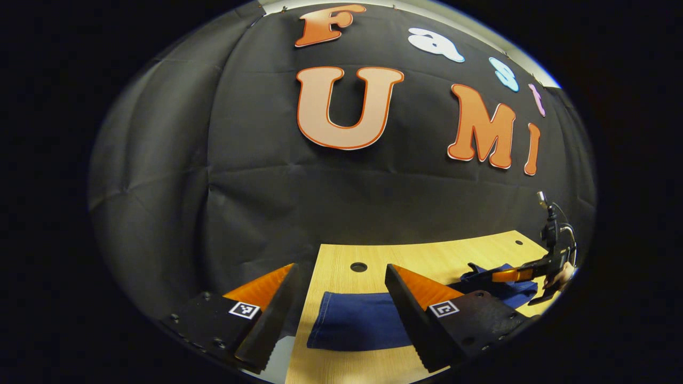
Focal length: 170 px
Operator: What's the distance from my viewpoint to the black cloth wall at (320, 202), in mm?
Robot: About 606mm
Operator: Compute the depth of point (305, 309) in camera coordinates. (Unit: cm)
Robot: About 33.5cm
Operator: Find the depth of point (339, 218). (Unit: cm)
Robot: About 63.1cm
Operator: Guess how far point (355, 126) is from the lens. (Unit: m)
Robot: About 0.472m
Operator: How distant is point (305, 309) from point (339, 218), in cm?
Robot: About 38.3cm
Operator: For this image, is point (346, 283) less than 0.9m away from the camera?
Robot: Yes
